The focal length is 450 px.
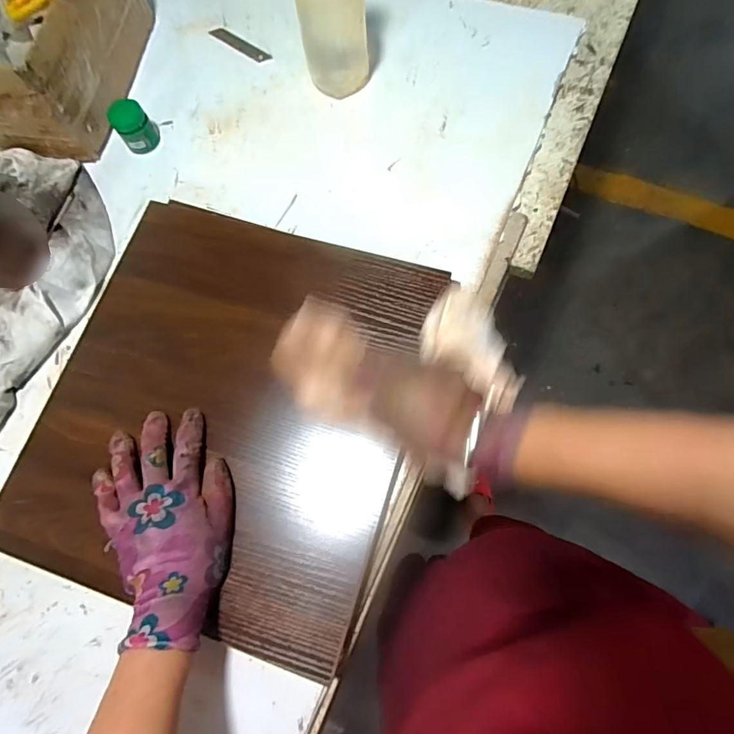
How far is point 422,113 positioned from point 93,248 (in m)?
0.413

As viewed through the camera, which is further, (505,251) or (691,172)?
(691,172)

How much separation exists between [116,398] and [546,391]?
1.219 m

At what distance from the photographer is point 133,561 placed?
36.7 centimetres

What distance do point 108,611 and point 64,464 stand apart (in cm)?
14.2

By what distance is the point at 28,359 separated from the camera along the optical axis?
1.534 ft

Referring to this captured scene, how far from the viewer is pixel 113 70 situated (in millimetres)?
556

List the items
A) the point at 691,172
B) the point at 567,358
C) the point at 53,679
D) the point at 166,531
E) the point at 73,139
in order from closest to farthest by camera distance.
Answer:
the point at 166,531 → the point at 53,679 → the point at 73,139 → the point at 567,358 → the point at 691,172

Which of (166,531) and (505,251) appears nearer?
(166,531)

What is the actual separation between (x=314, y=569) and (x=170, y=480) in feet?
0.481

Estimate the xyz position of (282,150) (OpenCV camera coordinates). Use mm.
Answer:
(-101, -261, 544)

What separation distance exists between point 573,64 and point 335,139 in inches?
12.79

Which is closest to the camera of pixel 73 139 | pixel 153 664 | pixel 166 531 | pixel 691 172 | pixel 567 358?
pixel 153 664

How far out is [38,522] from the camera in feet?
1.340

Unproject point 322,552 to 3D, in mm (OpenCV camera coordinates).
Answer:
(-38, 159, 387)

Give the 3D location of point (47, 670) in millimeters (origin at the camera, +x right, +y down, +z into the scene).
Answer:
(-288, 273, 405)

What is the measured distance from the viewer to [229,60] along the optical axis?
59.9cm

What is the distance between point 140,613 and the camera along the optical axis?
0.343m

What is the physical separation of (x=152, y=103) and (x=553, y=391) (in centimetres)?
122.4

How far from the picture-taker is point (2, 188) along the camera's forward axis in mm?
514

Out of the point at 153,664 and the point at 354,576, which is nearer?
the point at 153,664

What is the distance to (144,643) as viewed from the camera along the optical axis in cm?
31.7

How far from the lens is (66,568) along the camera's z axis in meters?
0.402
